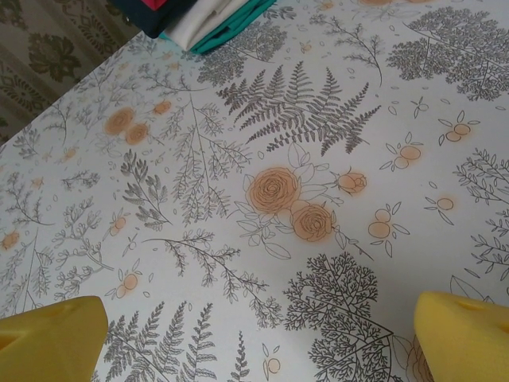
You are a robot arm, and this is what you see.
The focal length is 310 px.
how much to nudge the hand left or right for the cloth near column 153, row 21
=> 102 millimetres to the left
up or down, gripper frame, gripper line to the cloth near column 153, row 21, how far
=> 94 millimetres up
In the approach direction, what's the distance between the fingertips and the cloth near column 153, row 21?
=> ~279 millimetres
